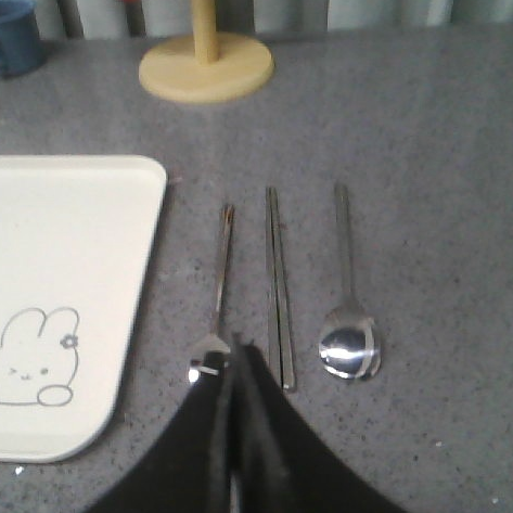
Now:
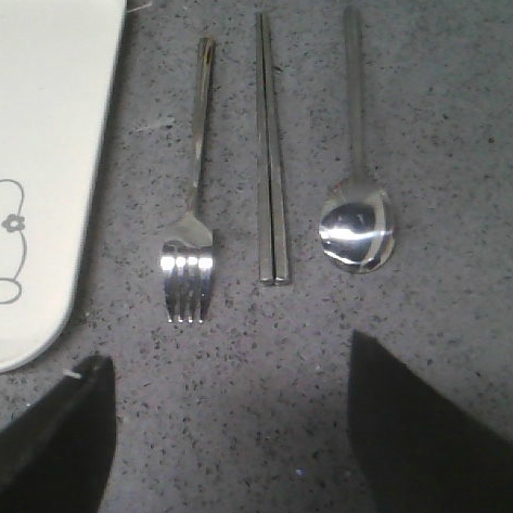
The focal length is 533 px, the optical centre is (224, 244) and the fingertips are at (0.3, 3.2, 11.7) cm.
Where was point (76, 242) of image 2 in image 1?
[120, 356]
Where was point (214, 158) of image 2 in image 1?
[232, 292]
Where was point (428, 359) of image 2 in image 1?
[415, 456]
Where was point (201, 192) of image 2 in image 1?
[222, 317]
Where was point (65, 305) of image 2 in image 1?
[109, 406]
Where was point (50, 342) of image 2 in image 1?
[95, 436]
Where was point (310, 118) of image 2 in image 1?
[310, 262]
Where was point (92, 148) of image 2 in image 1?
[136, 282]
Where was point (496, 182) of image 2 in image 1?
[463, 312]
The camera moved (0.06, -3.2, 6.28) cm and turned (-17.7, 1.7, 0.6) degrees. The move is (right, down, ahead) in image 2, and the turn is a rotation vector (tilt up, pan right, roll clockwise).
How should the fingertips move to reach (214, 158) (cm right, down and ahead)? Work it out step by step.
In image 1: (232, 292)
Lens distortion: small
With the camera's turn undone = (232, 292) rotated by (17.7, -1.7, -0.6) degrees = (216, 125)
Parallax in y = 125 - 158 = -33 px
Pixels from centre = 125 - 244 = -119 px
Depth = (focal length * move down - pixels from centre * move ahead) / parallax = (533 * (-3.2) - (-119) * 6.28) / (-33) = (-1705.6 - (-747.32)) / (-33) = -958.28 / (-33) = 29.0 cm
Right of the camera = (x - centre x) * depth / focal length = (214 - 224) * 29.0 / 533 = -0.5 cm
Down from the camera = (y - centre y) * depth / focal length = (158 - 244) * 29.0 / 533 = -4.7 cm
From the fingertips = (right, down, depth) - fingertips = (-0.5, -4.7, 29.0) - (0.3, 3.2, 11.7) = (-0.8, -7.9, 17.3) cm
Is that point where the fingertips would close? no
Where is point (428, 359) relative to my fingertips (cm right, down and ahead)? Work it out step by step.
In image 1: (415, 456)
Lens distortion: small
With the camera's turn undone = (415, 456) rotated by (17.7, -1.7, -0.6) degrees = (386, 278)
Parallax in y = 278 - 359 = -81 px
Pixels from centre = 278 - 244 = 34 px
Depth = (focal length * move down - pixels from centre * move ahead) / parallax = (533 * (-3.2) - 34 * 6.28) / (-81) = (-1705.6 - 213.52) / (-81) = -1919.12 / (-81) = 23.7 cm
Right of the camera = (x - centre x) * depth / focal length = (428 - 224) * 23.7 / 533 = 9.1 cm
Down from the camera = (y - centre y) * depth / focal length = (359 - 244) * 23.7 / 533 = 5.1 cm
From the fingertips = (right, down, depth) - fingertips = (9.1, 5.1, 23.7) - (0.3, 3.2, 11.7) = (8.8, 1.9, 12.0) cm
Is that point where the fingertips would close? no
